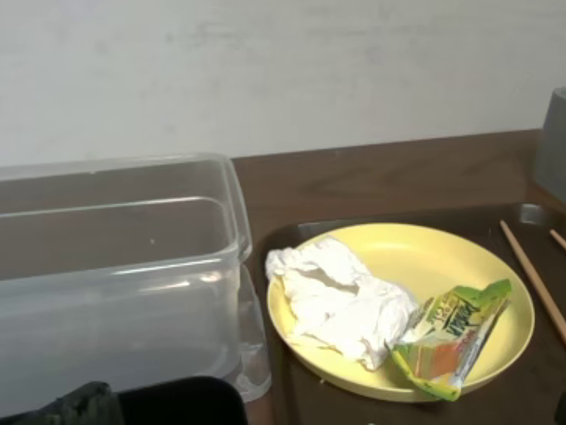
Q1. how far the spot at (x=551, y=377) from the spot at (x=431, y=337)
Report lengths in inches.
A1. About 3.1 in

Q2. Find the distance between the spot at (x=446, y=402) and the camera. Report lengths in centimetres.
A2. About 29.1 cm

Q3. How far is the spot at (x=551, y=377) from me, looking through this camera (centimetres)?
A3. About 30.2 cm

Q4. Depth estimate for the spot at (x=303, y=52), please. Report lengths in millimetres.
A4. About 583 mm

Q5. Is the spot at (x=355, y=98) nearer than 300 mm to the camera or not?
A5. No

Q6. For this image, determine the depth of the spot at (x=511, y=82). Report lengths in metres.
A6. About 0.652 m

